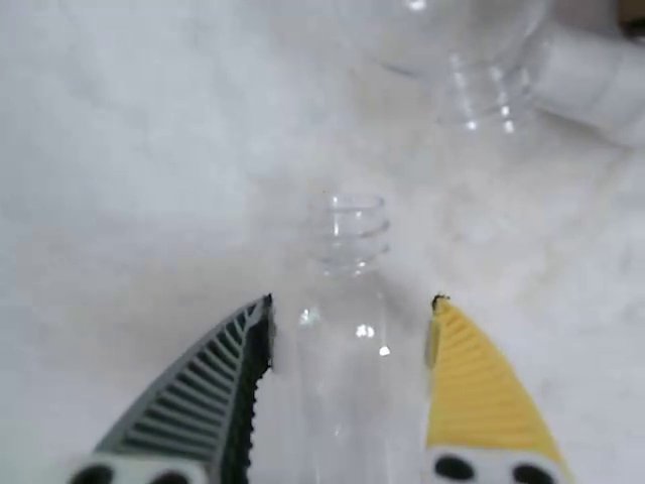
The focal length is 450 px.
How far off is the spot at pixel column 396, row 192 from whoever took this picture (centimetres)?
I'd estimate 12.5cm.
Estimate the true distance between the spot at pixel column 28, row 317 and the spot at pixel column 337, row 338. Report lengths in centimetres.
Roughly 9.5cm.
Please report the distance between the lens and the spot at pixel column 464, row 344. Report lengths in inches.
It's roughly 4.2in from the lens.
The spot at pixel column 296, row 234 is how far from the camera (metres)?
0.129m from the camera.
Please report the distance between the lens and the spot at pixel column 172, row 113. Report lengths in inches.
I'd estimate 4.7in.
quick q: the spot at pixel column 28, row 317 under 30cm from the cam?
Yes
